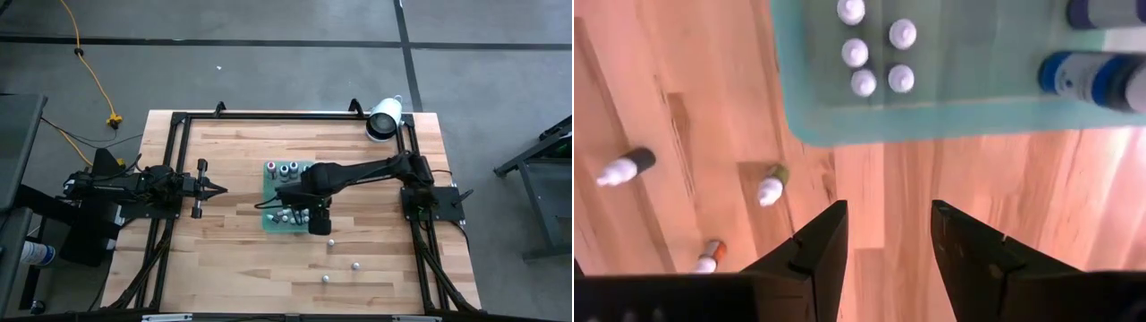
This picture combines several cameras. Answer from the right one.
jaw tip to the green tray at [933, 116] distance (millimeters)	158
